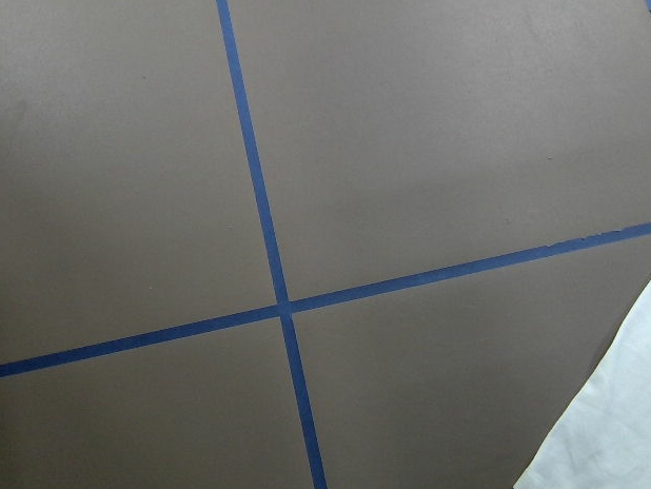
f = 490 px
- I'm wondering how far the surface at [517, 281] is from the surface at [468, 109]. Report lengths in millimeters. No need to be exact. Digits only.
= 160
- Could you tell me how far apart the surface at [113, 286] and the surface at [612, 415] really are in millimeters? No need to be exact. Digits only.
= 424
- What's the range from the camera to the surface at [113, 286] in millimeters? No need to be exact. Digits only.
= 407
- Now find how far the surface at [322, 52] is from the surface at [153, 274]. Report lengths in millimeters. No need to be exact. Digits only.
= 249
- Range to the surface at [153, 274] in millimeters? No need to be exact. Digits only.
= 409
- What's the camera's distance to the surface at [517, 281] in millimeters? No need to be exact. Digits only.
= 416
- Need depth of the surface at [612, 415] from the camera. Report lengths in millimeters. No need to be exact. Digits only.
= 396
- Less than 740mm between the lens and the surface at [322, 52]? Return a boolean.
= True
